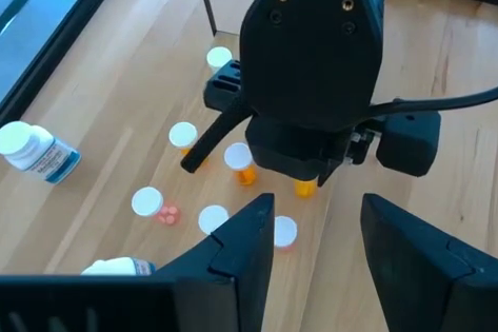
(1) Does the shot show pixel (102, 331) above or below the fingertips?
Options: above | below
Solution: below
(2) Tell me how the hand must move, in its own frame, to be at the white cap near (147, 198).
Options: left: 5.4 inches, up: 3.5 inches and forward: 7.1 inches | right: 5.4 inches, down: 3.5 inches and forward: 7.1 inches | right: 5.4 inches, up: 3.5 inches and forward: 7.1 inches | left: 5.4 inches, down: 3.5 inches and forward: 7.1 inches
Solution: left: 5.4 inches, down: 3.5 inches and forward: 7.1 inches
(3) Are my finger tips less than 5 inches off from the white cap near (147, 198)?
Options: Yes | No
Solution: No
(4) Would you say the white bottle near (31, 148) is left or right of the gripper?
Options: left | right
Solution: left
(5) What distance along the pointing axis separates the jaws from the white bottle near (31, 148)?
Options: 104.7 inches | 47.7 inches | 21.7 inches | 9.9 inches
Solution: 9.9 inches
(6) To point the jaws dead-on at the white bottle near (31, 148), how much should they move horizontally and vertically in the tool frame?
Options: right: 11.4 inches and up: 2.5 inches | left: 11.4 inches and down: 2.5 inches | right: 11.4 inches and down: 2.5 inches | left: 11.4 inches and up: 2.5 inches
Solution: left: 11.4 inches and down: 2.5 inches
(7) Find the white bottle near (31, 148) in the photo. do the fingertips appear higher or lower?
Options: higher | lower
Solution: lower
